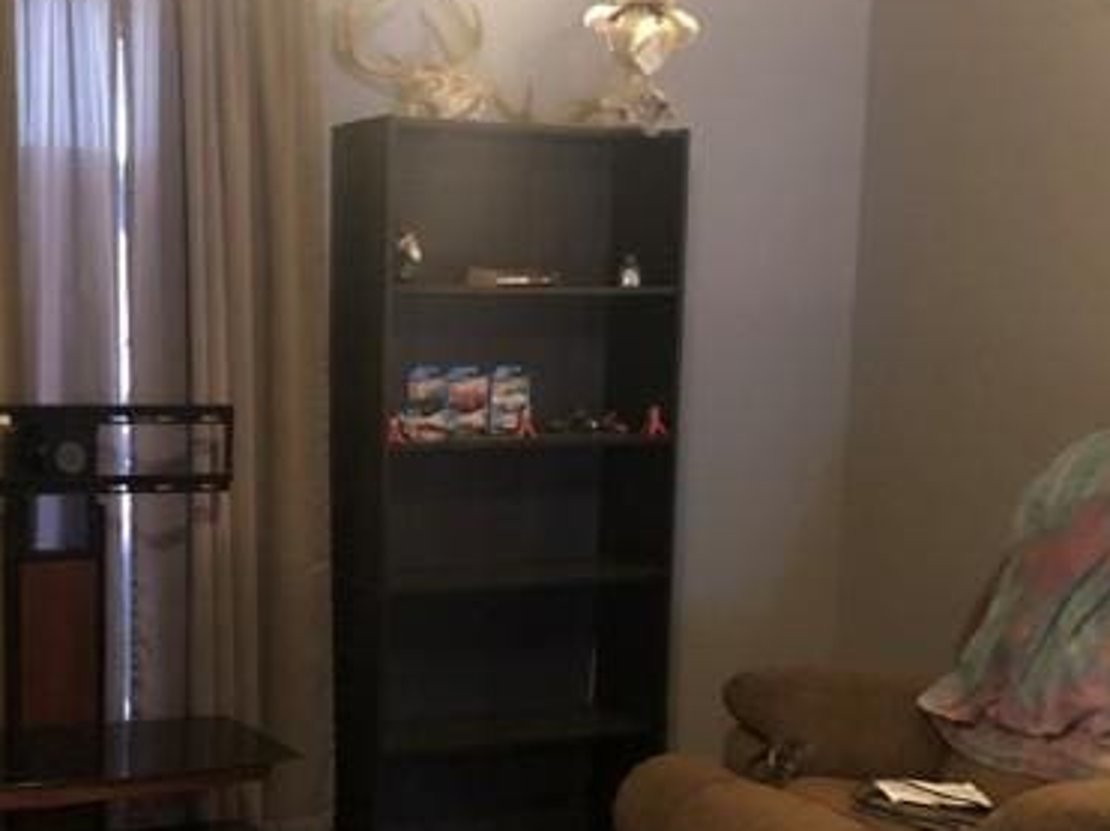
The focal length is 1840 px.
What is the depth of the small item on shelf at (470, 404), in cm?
390.0
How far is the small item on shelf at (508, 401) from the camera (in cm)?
393.9
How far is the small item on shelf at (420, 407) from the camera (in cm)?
388.7
